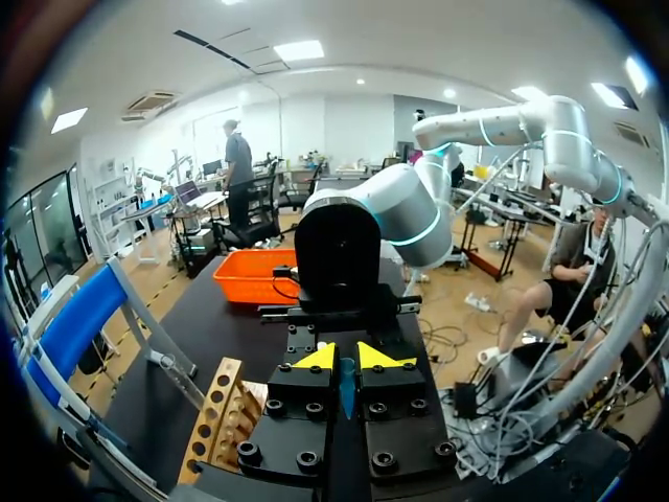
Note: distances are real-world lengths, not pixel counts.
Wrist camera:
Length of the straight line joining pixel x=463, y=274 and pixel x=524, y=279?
0.84 metres.
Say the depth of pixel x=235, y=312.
0.52 metres.
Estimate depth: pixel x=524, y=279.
1.92 metres.
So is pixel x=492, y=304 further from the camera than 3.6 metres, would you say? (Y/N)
N.
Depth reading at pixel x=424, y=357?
0.41 metres.
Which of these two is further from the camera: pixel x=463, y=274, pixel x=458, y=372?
Pixel x=463, y=274.
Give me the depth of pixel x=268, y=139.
4.42 metres.
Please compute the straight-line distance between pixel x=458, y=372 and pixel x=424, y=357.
0.99 metres.
